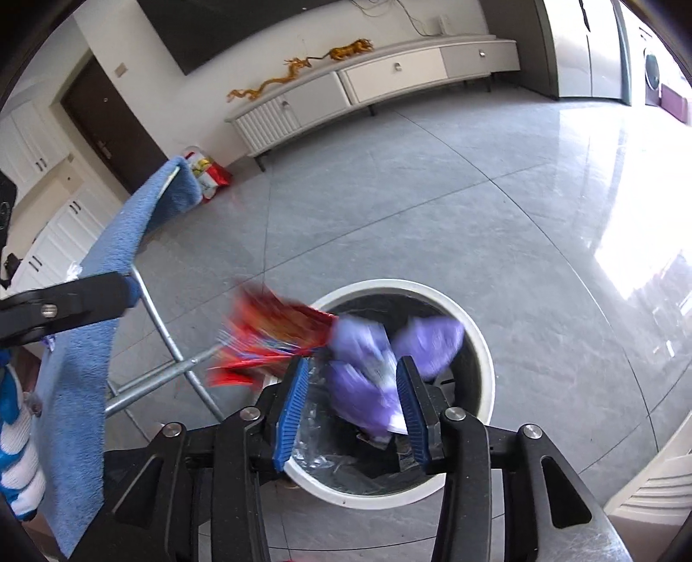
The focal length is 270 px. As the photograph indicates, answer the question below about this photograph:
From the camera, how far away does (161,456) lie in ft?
0.161

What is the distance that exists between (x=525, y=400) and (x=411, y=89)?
1503mm

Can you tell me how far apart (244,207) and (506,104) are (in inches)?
58.12

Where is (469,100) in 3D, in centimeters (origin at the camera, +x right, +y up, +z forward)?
(65.2, 107.8, 108.6)

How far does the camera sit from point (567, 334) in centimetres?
38.5

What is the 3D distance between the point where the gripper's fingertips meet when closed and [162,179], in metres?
0.397

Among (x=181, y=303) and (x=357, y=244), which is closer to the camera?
(x=357, y=244)

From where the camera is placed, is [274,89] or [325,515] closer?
[325,515]

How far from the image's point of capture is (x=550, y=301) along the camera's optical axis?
43.4 cm

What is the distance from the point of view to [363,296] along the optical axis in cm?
30.5

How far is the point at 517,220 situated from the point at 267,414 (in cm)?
70.9

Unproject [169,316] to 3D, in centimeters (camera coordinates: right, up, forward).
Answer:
(-76.3, -9.0, 92.8)

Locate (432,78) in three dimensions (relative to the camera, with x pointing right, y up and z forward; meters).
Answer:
(0.446, 1.191, 1.058)

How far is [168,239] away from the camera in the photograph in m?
1.447

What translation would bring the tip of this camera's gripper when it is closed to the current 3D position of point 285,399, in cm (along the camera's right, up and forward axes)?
(-2.3, 0.1, -4.6)

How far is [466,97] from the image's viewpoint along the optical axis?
1.122m

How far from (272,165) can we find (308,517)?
153.9cm

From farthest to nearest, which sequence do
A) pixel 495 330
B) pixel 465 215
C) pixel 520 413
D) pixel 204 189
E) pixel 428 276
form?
pixel 204 189
pixel 465 215
pixel 428 276
pixel 495 330
pixel 520 413

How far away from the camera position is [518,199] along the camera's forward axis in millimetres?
606

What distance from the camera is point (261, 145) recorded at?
123.7 centimetres

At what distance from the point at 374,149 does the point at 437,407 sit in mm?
1162

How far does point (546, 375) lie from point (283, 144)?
168.7cm

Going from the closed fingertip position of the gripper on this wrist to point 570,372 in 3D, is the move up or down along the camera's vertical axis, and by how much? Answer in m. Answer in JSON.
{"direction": "down", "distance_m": 0.103}

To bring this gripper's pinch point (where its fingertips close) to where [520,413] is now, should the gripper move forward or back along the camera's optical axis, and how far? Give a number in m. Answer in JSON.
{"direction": "forward", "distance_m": 0.223}

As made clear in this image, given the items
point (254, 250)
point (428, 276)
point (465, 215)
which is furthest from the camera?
point (254, 250)

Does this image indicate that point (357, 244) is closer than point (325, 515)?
No

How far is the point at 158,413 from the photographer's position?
0.642m
